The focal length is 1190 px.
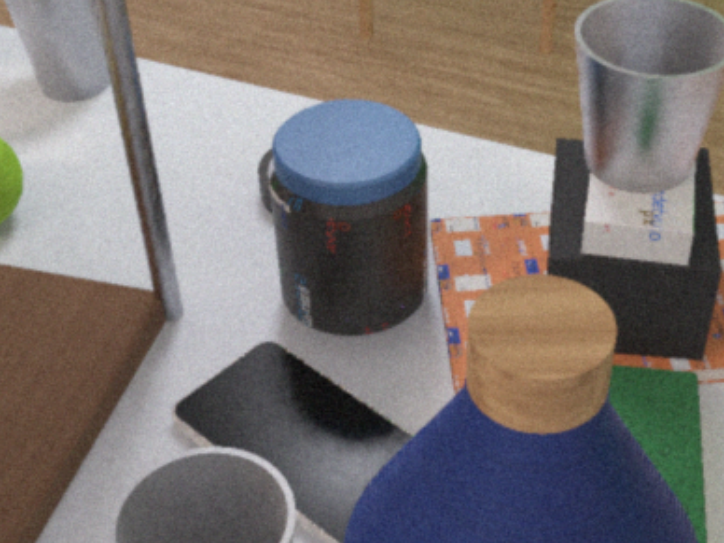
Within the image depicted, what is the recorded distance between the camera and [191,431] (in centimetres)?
62.0

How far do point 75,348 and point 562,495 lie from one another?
1.491ft

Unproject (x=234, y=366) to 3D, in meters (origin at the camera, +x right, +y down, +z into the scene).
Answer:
(-0.069, 0.051, 0.651)

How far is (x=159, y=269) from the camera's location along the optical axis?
66.4 cm

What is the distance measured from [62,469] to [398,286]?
0.197 metres

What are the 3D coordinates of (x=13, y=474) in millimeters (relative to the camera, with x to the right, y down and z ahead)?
(-168, 99, 593)

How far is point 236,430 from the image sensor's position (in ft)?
2.028

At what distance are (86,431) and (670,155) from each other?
1.067 feet

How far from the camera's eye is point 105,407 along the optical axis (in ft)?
2.074

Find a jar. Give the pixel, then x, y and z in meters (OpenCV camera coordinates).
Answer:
(349, 217), at (-0.006, -0.028, 0.612)

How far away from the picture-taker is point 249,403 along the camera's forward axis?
631 mm

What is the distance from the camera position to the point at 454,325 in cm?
66.2

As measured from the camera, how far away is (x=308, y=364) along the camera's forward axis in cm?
65.0

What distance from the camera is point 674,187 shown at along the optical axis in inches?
23.79

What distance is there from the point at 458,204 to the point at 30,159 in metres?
0.290
